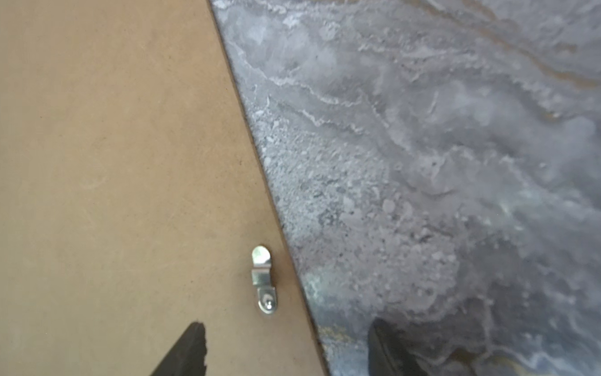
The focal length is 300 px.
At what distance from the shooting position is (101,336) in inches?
5.94

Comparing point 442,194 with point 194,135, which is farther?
point 194,135

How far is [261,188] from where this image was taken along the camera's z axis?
4.37 inches

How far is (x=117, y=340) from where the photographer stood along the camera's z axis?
5.77 inches

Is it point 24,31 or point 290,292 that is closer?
point 290,292

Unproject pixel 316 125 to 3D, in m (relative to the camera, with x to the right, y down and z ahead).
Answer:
(0.005, -0.021, 0.103)

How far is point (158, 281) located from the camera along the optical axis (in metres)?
0.134

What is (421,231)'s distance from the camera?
0.093 m

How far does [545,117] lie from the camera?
0.080 meters

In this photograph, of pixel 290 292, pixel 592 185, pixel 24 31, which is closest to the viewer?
pixel 592 185

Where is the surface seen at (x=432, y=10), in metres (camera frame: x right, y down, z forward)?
(0.039, -0.049, 0.088)

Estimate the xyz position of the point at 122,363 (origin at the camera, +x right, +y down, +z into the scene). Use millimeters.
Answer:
(-87, 80, 146)

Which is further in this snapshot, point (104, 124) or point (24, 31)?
point (24, 31)

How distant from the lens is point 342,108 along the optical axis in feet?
0.326

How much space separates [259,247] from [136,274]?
69mm

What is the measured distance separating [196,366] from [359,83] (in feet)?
0.308

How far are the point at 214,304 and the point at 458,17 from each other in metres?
0.127

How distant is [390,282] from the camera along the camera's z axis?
98 mm

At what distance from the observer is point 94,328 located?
153 millimetres

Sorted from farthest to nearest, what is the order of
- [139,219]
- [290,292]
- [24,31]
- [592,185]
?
[24,31]
[139,219]
[290,292]
[592,185]

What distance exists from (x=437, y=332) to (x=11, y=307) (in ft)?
0.797

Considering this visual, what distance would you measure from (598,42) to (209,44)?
0.390ft

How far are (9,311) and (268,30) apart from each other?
0.228m
